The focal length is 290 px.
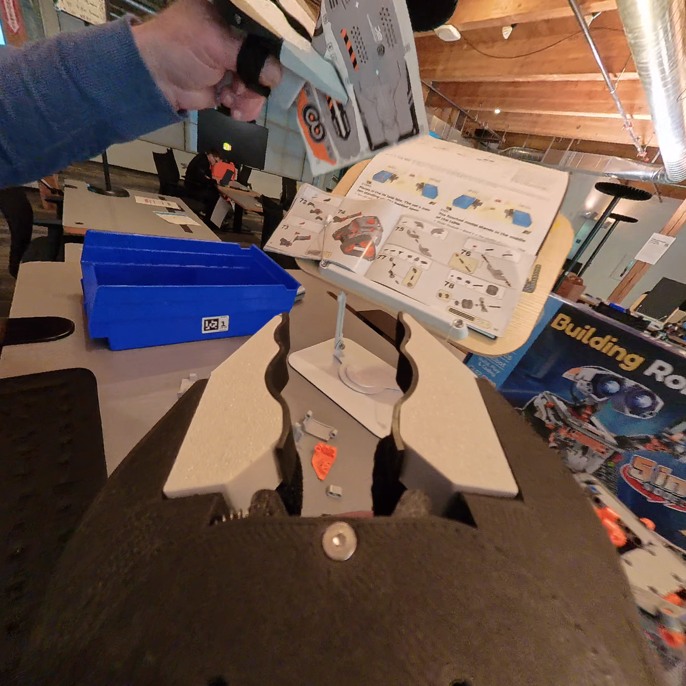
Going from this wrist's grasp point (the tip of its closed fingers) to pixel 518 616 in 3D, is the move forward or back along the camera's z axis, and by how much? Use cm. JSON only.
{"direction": "back", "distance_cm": 11.1}

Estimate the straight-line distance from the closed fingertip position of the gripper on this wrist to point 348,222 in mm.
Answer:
308

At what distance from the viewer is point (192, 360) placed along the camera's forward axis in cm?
42.4

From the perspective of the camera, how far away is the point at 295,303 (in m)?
0.683

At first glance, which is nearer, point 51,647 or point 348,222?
point 51,647

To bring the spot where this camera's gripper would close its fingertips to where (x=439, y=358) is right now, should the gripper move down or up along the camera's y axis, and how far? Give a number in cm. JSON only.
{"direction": "down", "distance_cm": 2.0}

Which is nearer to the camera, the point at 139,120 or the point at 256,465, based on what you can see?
the point at 256,465

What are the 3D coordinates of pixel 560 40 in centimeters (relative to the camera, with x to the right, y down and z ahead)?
(256.2, -355.8, 338.6)

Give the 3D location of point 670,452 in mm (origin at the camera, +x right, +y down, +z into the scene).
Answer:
(317, 106, 279)

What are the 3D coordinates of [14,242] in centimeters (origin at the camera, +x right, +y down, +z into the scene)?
(-178.9, -55.0, 156.9)

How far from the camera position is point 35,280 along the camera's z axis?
1.597 ft

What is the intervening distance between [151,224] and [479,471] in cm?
223.5

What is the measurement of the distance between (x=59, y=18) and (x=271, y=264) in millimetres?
6571

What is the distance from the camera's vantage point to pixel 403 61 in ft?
0.767

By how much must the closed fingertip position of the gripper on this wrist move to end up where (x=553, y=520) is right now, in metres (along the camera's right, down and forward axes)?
(0.041, 0.050, -0.096)

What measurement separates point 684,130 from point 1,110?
5.129 meters

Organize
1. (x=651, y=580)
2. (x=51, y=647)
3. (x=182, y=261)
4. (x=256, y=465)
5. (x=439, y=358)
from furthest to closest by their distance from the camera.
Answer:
(x=182, y=261) > (x=651, y=580) > (x=439, y=358) > (x=256, y=465) > (x=51, y=647)

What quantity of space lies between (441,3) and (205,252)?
3.305 feet

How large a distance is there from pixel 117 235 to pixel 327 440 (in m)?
0.486

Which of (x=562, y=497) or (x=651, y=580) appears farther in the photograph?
(x=651, y=580)

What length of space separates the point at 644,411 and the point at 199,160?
5.381 meters

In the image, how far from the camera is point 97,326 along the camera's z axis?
0.362 meters

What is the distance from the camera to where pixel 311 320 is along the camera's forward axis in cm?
63.1

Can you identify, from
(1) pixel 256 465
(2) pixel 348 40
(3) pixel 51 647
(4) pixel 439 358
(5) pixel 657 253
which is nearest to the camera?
(3) pixel 51 647

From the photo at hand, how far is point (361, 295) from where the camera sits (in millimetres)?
388

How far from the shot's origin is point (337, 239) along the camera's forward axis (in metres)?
0.403

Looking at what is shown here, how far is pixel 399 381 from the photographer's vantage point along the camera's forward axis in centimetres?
11.3
